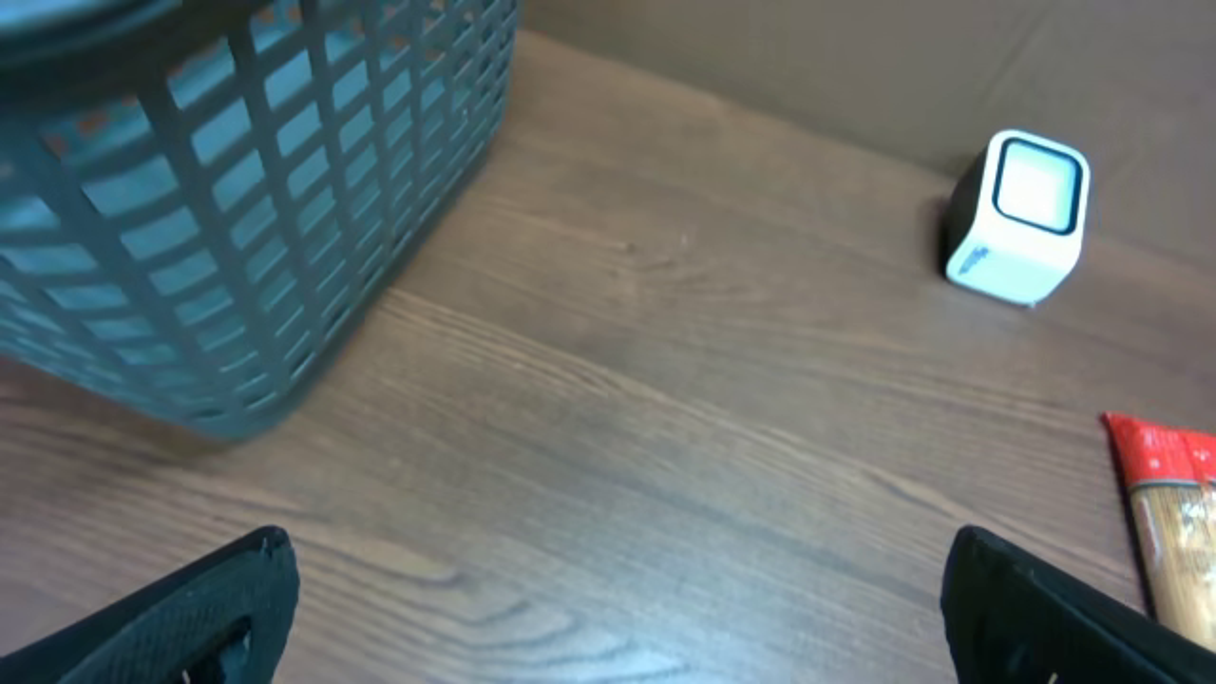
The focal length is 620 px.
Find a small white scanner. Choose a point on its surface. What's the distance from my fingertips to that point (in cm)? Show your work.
Where the fingertips would meet: at (603, 562), depth ≈ 9.5 cm
Small white scanner: at (1021, 215), depth ≈ 50.2 cm
Ahead = object depth - fingertip depth = 50.2 - 9.5 = 40.7 cm
Right of the fingertips ≈ 33.9 cm
Down from the fingertips ≈ -13.9 cm
Distance = sqrt(ahead^2 + right^2 + down^2) = sqrt(40.7^2 + 33.9^2 + (-13.9)^2) = 54.8 cm
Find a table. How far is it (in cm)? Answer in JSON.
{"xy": [627, 474], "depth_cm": 38.7}
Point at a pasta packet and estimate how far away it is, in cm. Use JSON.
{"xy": [1169, 513], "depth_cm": 40.5}
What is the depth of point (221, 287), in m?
0.256
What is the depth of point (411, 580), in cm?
33.1
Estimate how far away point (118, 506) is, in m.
0.328
